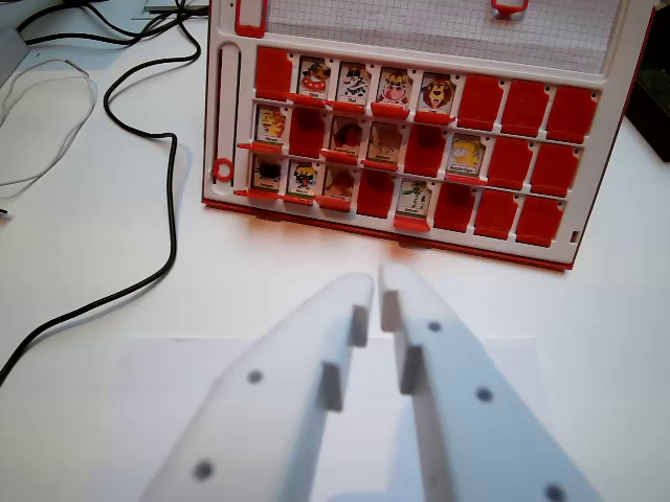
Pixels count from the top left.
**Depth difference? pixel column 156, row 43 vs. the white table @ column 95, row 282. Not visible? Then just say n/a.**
0.177 m

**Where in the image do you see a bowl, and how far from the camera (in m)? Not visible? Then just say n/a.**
n/a

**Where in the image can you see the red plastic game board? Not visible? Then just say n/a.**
column 402, row 136

